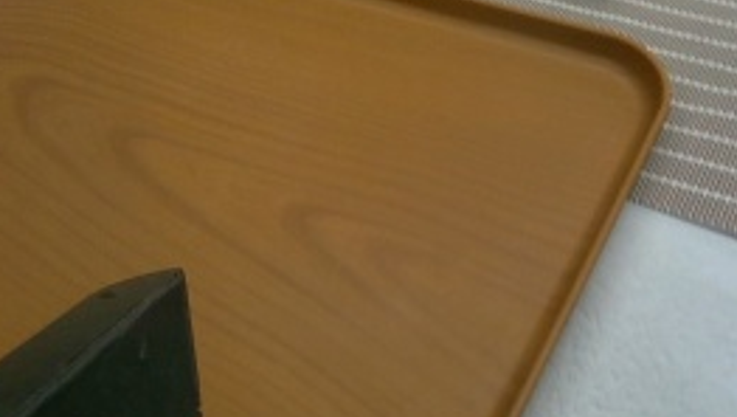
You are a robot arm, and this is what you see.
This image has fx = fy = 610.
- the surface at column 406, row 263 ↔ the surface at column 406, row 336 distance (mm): 28
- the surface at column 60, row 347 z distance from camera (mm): 71
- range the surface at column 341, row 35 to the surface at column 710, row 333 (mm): 200
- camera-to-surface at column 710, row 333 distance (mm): 178
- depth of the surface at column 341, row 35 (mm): 289
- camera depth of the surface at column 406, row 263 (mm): 214
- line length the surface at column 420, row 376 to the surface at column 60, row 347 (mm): 134
